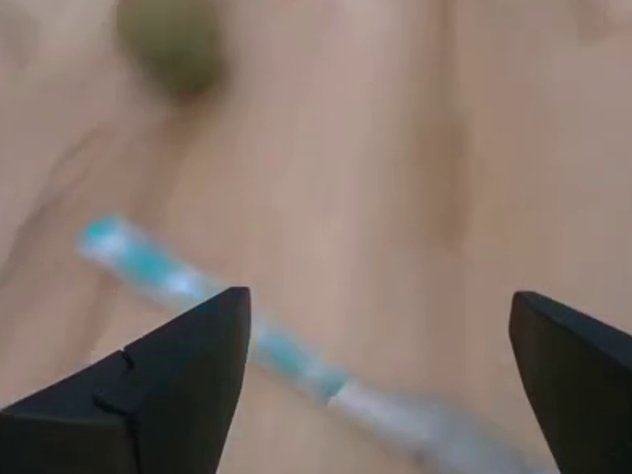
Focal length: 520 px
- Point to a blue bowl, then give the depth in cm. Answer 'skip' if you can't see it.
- skip
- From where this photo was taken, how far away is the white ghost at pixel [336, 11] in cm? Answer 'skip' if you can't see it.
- skip
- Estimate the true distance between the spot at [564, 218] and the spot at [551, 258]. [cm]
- 2.1 centimeters
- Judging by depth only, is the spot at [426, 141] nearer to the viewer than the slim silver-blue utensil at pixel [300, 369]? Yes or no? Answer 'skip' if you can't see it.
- no
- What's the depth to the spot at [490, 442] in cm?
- 16.6 centimeters
